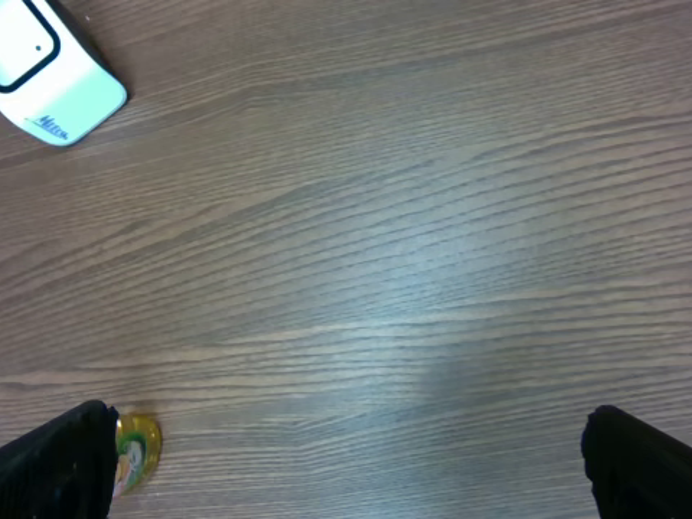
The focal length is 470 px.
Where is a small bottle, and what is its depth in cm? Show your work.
Location: (137, 427)
Edges: (137, 485), (139, 415)
Apparent size = sqrt((139 - 137)**2 + (485 - 415)**2) = 70 px
Actual size ~ 5.5 cm
Distance from the camera = focal length * actual size / apparent size = 470 * 5.5 / 70 = 36.9 cm
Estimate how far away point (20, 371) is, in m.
0.425
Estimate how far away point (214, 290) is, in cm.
40.3
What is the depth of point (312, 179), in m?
0.401
